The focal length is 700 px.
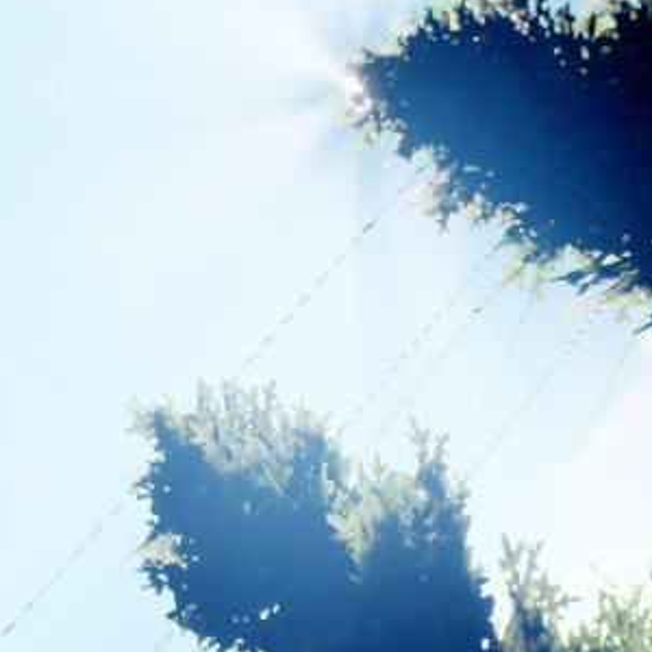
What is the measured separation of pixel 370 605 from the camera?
5.60 m

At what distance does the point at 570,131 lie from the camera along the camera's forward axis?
664cm

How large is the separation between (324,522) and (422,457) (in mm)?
1054

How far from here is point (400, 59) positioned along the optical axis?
8.83 meters

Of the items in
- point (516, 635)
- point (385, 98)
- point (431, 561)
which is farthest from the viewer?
point (385, 98)

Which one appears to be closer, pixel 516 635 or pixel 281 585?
pixel 516 635

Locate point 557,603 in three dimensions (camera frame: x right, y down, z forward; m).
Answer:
(1.71, 2.06, 5.28)

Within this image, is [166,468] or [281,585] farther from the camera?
[166,468]

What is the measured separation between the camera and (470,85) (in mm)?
8057

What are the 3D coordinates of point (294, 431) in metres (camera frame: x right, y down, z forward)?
(-0.31, 1.01, 6.71)

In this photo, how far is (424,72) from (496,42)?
1146 mm

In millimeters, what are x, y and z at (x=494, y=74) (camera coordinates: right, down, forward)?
(1899, -2862, 7991)

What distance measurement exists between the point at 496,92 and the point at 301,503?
197 inches

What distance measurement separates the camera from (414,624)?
5172 millimetres

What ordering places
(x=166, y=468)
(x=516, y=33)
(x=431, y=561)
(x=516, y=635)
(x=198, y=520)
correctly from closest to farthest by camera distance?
1. (x=516, y=635)
2. (x=431, y=561)
3. (x=198, y=520)
4. (x=166, y=468)
5. (x=516, y=33)

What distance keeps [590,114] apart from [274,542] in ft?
15.7

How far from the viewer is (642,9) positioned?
6996mm

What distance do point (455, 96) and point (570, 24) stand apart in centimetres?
144

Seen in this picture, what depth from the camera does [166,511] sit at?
6160mm

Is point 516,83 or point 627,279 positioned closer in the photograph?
point 516,83

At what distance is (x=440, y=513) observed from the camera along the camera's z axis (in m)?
6.10

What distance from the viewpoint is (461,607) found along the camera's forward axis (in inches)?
208

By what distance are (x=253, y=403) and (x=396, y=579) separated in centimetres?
220
